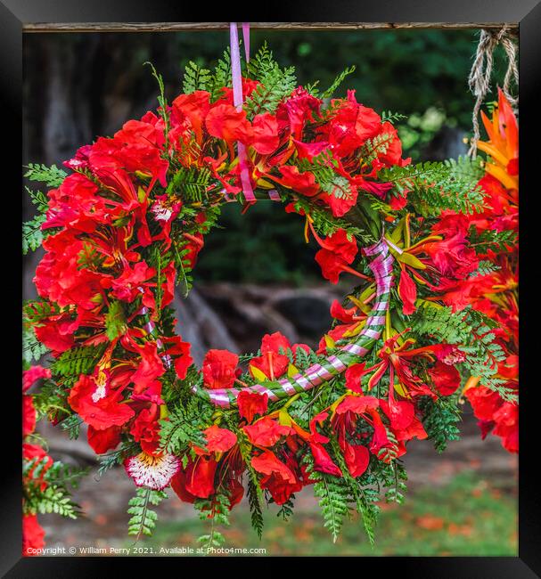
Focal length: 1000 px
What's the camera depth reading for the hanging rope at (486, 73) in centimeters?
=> 108.2cm.
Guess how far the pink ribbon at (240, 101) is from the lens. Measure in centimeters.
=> 97.7cm.
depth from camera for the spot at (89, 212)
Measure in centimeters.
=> 95.2cm.
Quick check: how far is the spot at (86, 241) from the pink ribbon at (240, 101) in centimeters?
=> 20.3cm.
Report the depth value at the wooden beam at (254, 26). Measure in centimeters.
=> 99.9cm.
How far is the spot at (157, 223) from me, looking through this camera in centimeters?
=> 97.2cm.
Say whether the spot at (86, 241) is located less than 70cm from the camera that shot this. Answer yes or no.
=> No.
